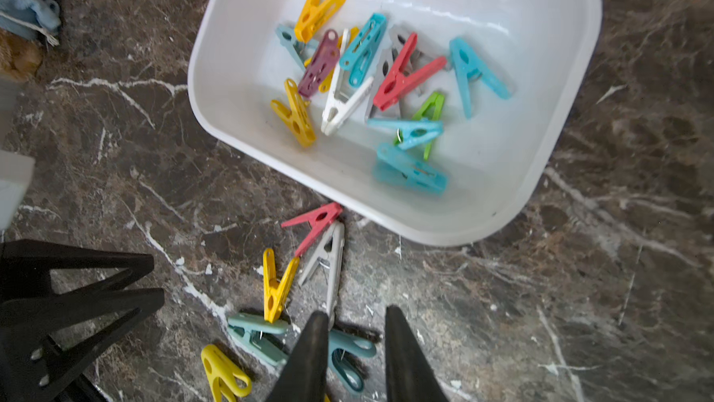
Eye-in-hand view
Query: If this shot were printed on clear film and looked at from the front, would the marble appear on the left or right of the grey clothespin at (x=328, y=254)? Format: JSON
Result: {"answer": "right"}
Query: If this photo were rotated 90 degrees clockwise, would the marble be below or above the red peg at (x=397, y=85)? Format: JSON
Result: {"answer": "below"}
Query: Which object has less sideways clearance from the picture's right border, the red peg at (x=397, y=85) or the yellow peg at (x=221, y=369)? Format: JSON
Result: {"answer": "the red peg"}
